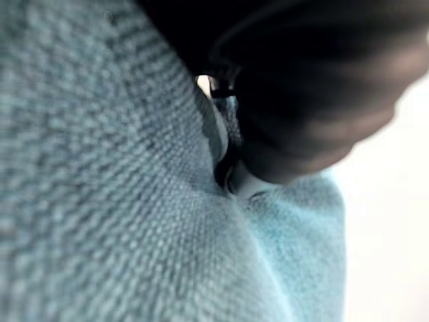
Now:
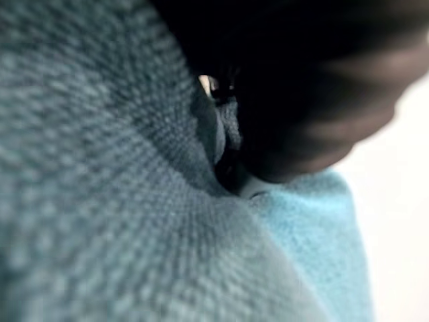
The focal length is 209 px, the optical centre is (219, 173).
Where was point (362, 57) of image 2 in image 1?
on the gripper
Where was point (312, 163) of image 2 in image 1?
on the gripper
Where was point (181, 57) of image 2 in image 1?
on the gripper
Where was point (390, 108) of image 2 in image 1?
on the gripper
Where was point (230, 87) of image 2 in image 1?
on the gripper
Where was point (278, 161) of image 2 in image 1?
on the gripper
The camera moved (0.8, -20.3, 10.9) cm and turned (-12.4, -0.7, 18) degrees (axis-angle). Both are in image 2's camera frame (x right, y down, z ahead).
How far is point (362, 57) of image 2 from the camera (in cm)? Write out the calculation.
Match in image 1: it moves with the camera, so can't triangulate
Depth by eye ≈ 4.4 cm
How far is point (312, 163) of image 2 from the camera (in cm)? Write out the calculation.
Match in image 1: it moves with the camera, so can't triangulate
Depth by eye ≈ 7.2 cm
